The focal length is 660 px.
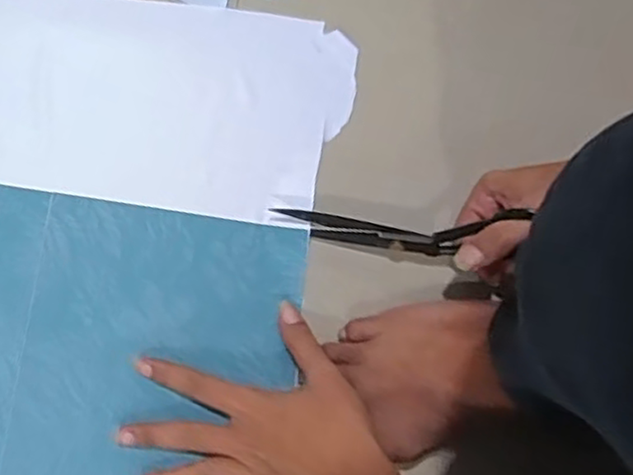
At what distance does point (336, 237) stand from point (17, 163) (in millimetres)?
276

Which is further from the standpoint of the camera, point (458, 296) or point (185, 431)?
point (458, 296)

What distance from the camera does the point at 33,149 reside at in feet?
1.753

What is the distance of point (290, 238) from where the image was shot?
1.864 feet

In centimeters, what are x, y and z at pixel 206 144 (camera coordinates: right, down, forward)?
(-9.7, -8.2, 57.3)

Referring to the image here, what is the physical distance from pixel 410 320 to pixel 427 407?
0.207 ft

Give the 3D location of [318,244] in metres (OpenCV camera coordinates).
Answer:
(-0.002, 0.003, 0.586)

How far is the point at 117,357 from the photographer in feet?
1.746

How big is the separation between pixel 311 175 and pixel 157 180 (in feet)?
0.433

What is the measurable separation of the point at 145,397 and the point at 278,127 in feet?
0.822

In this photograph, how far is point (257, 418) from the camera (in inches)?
20.07

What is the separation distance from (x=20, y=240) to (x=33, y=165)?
6.5 centimetres

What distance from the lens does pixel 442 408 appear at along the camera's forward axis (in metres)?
0.537

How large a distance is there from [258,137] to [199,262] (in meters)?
0.121

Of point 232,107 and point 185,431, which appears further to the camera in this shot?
point 232,107

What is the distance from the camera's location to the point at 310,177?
57.8 centimetres

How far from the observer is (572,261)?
0.283 meters

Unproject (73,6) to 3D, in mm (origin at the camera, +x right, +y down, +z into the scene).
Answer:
(-218, -208, 548)

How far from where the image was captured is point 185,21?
573 millimetres

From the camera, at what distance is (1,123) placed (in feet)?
1.739
